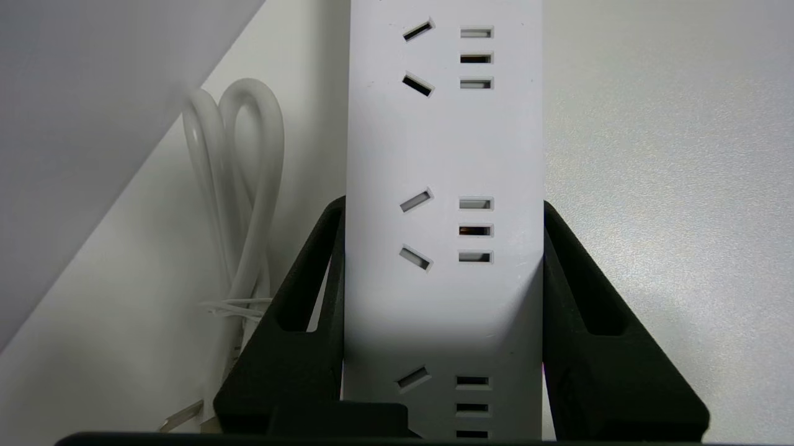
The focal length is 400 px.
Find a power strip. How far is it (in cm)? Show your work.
Pixel: (445, 242)
Opposite edges: (346, 217), (542, 220)
Apparent span = sqrt((542 - 346)**2 + (220 - 217)**2) = 196 px
Physical span ~ 5.1 cm
Distance = focal length * physical span / apparent span = 400 * 5.1 / 196 = 10.4 cm
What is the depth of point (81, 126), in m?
0.136
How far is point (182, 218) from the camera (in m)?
0.165
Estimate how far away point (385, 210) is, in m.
0.107
